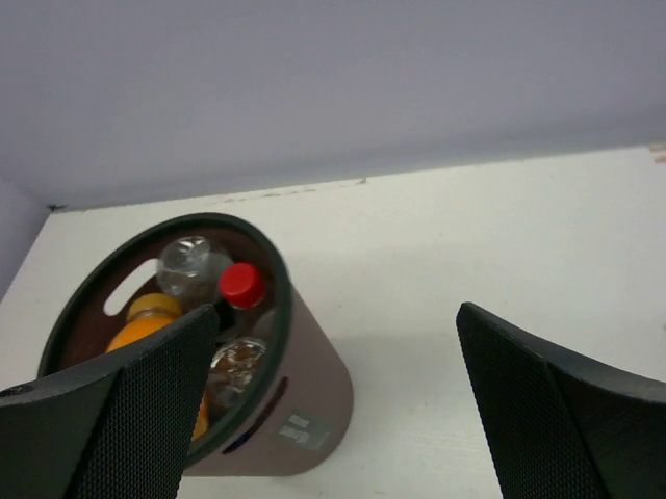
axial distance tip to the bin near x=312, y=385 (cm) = 5
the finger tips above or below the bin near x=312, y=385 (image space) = above
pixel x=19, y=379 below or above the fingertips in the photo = below
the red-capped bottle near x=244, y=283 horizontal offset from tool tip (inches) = 3 to the left
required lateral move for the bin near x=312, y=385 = left
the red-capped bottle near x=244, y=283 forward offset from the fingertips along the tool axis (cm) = 10
